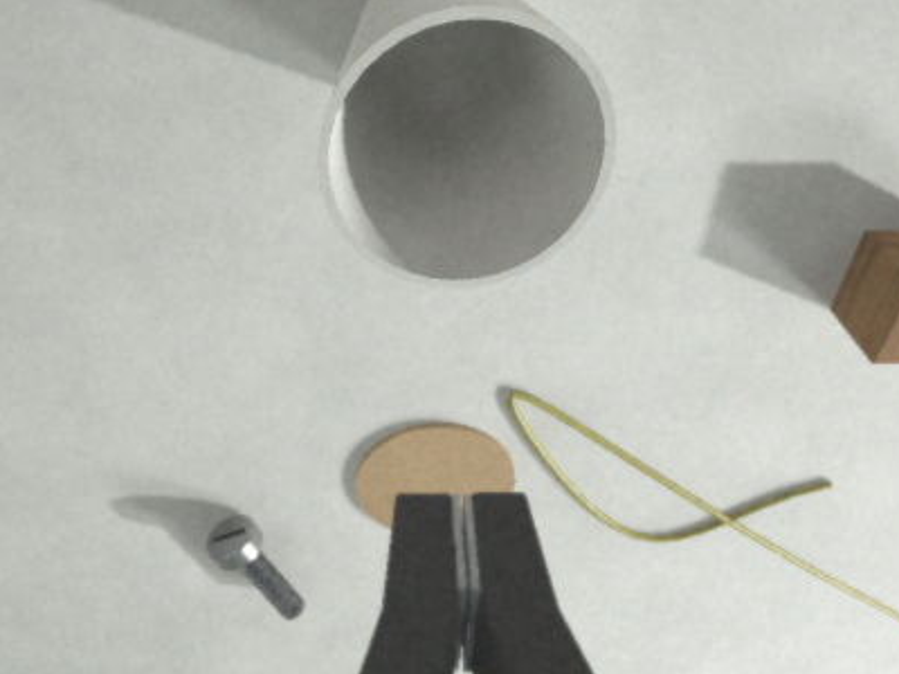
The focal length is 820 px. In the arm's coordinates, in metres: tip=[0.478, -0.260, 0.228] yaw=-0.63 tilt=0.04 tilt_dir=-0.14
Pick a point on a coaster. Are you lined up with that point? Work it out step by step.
Coaster: pixel (430, 466)
Where the gripper would land: (396, 66)
Offset right in the picture ≈ 0.017 m
Offset up in the picture ≈ -0.207 m
Picture right, in the arm's axes = (cos(yaw), sin(yaw)) = (cos(-0.63), sin(-0.63)) = (0.808, -0.589)
Picture up, in the arm's axes = (-sin(yaw), cos(yaw)) = (0.589, 0.808)
Move = offset right × picture right + offset up × picture up = 0.017 × (0.808, -0.589) + (-0.207) × (0.589, 0.808) = (-0.108, -0.177) m
New position = tip + move = (0.478, -0.260) + (-0.108, -0.177) = (0.370, -0.437) m
Distance to move = √((-0.108)² + (-0.177)²) = 0.207 m
Lined up (within 0.02 m)? 0.207 ≥ 0.02, so no
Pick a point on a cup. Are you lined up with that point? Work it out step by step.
Cup: pixel (461, 131)
Where the gripper would land: (396, 66)
Offset right in the picture ≈ 0.023 m
Offset up in the picture ≈ -0.018 m
Picture right, in the arm's axes = (cos(yaw), sin(yaw)) = (cos(-0.63), sin(-0.63)) = (0.808, -0.589)
Picture up, in the arm's axes = (-sin(yaw), cos(yaw)) = (0.589, 0.808)
Move = offset right × picture right + offset up × picture up = 0.023 × (0.808, -0.589) + (-0.018) × (0.589, 0.808) = (0.008, -0.028) m
New position = tip + move = (0.478, -0.260) + (0.008, -0.028) = (0.486, -0.288) m
Distance to move = √(0.008² + (-0.028)²) = 0.029 m
Lined up (within 0.02 m)? 0.029 ≥ 0.02, so no
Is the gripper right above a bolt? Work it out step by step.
Bolt: pixel (243, 553)
Where the gripper would land: (396, 66)
Offset right in the picture ≈ -0.083 m
Offset up in the picture ≈ -0.244 m
Picture right, in the arm's axes = (cos(yaw), sin(yaw)) = (cos(-0.63), sin(-0.63)) = (0.808, -0.589)
Picture up, in the arm's axes = (-sin(yaw), cos(yaw)) = (0.589, 0.808)
Move = offset right × picture right + offset up × picture up = -0.083 × (0.808, -0.589) + (-0.244) × (0.589, 0.808) = (-0.211, -0.148) m
New position = tip + move = (0.478, -0.260) + (-0.211, -0.148) = (0.267, -0.408) m
Distance to move = √((-0.211)² + (-0.148)²) = 0.258 m
Lined up (within 0.02 m)? 0.258 ≥ 0.02, so no
